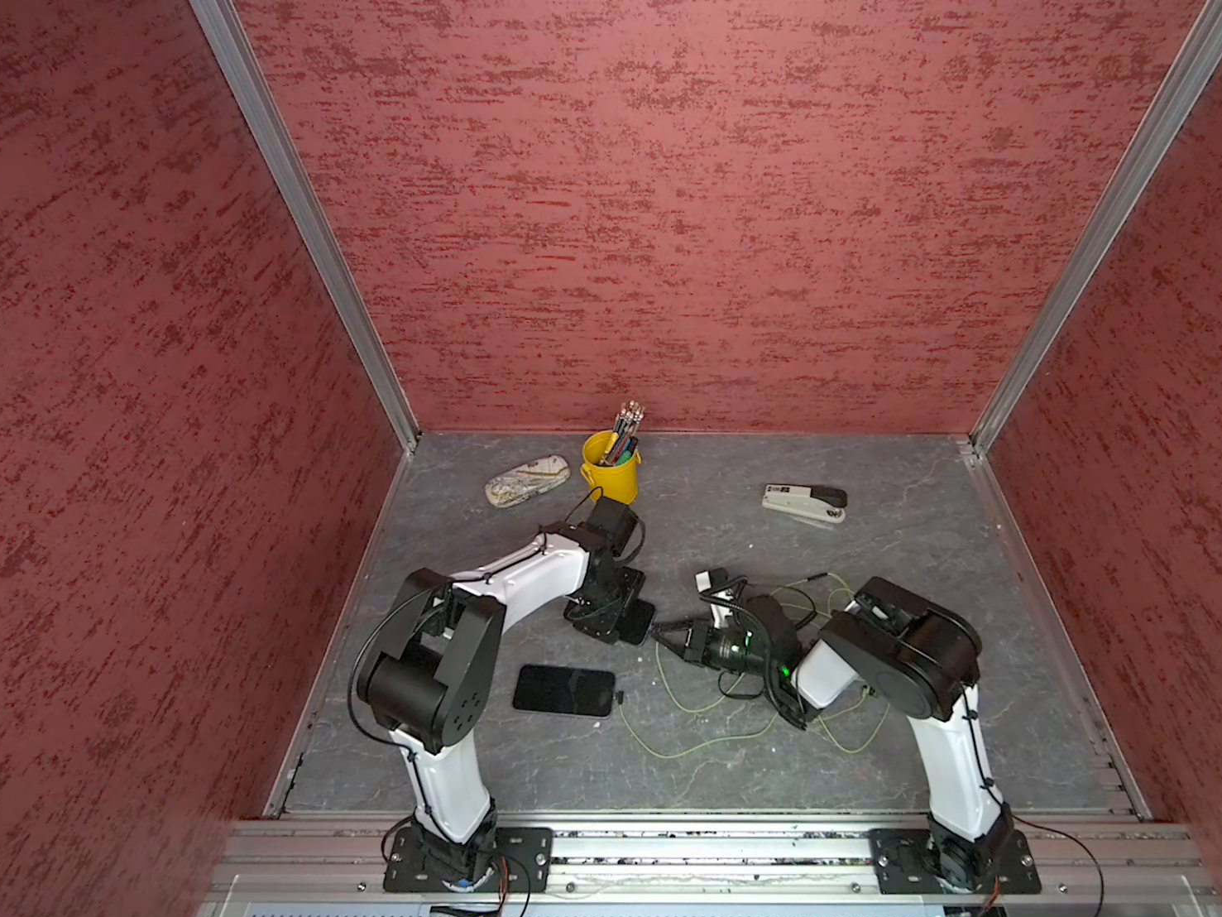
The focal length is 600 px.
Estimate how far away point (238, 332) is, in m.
0.779
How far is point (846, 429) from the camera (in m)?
1.263
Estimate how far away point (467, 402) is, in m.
1.217
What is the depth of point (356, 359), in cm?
108.3
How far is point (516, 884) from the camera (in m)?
0.740
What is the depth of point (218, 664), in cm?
74.7
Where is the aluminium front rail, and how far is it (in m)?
(591, 856), 0.771 m
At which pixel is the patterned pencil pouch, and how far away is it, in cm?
(517, 484), 111.1 cm
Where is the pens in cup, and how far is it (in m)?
(621, 452), 1.052 m
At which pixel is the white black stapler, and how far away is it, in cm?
(815, 502), 108.6 cm
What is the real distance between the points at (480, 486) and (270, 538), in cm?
36.4
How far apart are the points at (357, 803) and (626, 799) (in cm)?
36.1
